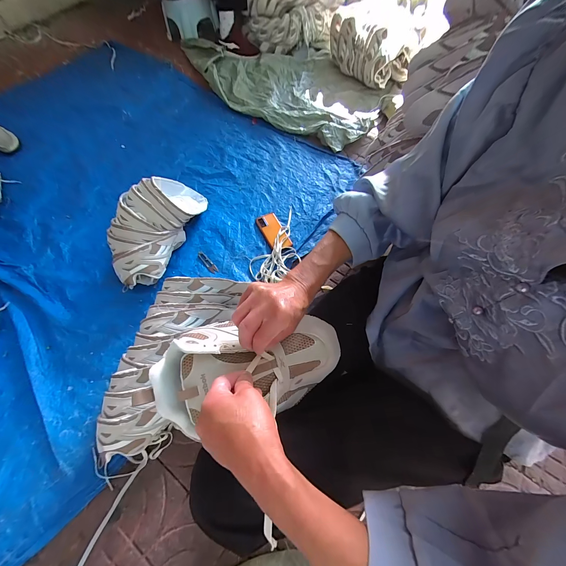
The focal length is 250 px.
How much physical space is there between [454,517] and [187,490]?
22.86 inches

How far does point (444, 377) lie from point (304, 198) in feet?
2.66

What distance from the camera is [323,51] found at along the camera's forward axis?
134.9 centimetres

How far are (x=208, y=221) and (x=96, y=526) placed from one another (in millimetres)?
846

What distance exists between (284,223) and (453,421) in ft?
2.46

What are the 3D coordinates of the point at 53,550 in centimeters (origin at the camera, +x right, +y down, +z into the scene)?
(-47.4, 55.3, 51.1)

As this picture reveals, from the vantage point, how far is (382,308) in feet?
1.20

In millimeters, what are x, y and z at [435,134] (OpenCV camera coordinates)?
(167, -162, 270)

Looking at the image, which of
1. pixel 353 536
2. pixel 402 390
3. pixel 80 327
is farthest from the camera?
pixel 80 327

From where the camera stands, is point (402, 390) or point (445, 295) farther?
point (402, 390)

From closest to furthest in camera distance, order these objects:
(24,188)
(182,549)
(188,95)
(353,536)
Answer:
(353,536) → (182,549) → (24,188) → (188,95)

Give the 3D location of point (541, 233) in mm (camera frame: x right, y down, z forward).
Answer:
(172, -33, 165)

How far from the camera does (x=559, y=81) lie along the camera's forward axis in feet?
0.56

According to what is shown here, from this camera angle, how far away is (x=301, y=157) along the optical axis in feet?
3.50

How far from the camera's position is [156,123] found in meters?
1.15

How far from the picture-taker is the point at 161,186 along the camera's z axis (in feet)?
2.70

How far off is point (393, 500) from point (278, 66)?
1.72 m

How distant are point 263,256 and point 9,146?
1163mm

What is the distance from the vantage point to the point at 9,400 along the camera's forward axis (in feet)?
2.11

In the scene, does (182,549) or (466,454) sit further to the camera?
(182,549)

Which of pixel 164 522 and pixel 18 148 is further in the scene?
pixel 18 148

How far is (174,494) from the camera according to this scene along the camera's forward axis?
559 millimetres

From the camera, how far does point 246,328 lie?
0.27 meters
